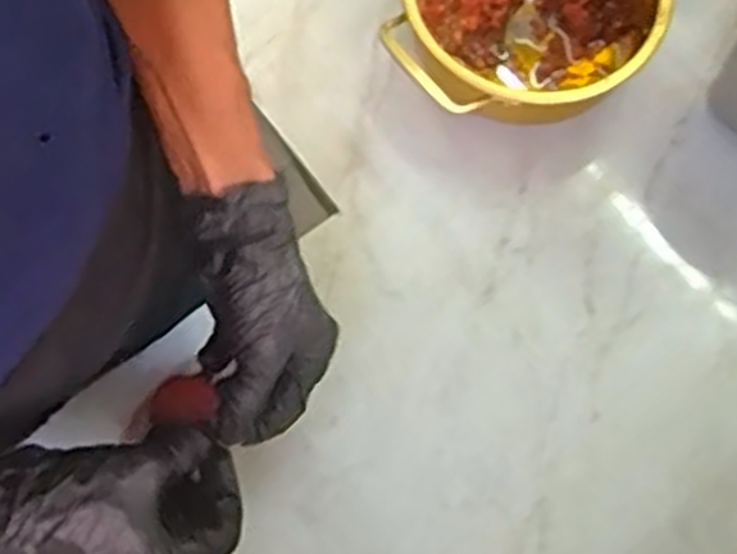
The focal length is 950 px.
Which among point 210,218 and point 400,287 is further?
point 400,287

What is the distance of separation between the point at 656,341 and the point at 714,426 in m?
0.060

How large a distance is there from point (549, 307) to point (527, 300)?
0.047 feet

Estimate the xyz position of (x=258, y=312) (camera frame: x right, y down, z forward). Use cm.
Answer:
(-5.6, 1.7, 49.0)

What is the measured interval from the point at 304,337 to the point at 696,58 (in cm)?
37.2

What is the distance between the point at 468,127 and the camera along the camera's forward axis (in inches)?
26.45

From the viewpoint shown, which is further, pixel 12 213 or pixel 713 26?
pixel 713 26

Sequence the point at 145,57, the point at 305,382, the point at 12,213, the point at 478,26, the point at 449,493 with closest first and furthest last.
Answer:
the point at 12,213 → the point at 145,57 → the point at 305,382 → the point at 449,493 → the point at 478,26

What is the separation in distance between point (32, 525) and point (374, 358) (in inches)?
9.68

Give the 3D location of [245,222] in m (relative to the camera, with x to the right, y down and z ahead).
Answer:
(-0.062, -0.028, 0.475)

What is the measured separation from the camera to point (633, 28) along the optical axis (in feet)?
2.184

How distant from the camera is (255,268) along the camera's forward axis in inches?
18.74

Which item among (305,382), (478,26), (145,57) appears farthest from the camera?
(478,26)

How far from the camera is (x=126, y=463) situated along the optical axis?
0.469 m

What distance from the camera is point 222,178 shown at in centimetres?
47.0

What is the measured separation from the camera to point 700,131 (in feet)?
2.197

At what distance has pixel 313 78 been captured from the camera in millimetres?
675

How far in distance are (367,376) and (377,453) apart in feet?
0.154

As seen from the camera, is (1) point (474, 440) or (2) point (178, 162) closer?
(2) point (178, 162)

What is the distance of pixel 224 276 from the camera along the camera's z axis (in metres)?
0.491

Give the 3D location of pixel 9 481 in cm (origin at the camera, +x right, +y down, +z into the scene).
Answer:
(-16.2, 9.1, 44.0)

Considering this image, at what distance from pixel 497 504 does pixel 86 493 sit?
0.252 metres

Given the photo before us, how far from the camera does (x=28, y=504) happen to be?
17.13 inches
